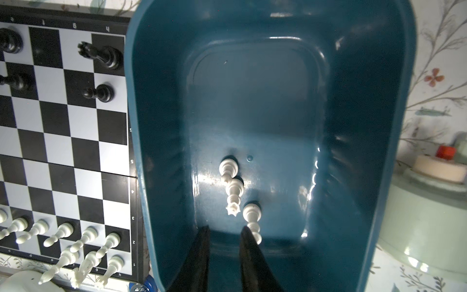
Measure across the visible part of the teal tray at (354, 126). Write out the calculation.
True span ≈ 16.4 cm
Edge pixels: (133, 146), (397, 146)
Span in pixels = 397 - 133 = 264 px
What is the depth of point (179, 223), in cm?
16.9
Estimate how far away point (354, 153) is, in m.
0.121
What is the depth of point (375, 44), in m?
0.099
